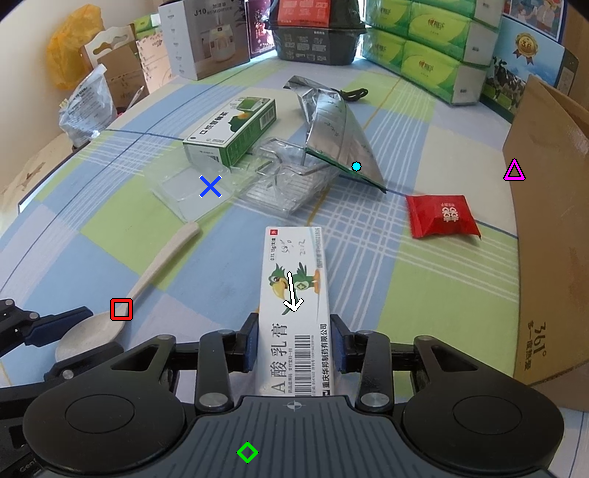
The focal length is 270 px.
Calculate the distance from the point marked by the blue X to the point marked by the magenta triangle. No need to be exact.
0.35 m
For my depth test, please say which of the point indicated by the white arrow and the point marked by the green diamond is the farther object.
the point indicated by the white arrow
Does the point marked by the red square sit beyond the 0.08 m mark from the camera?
yep
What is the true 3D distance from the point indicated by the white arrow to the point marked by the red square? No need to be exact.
0.13 m
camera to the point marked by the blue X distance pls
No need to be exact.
0.26 m
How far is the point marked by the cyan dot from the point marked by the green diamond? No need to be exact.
0.22 m
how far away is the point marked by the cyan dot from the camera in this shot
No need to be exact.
0.22 m
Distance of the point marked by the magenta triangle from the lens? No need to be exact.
0.24 m
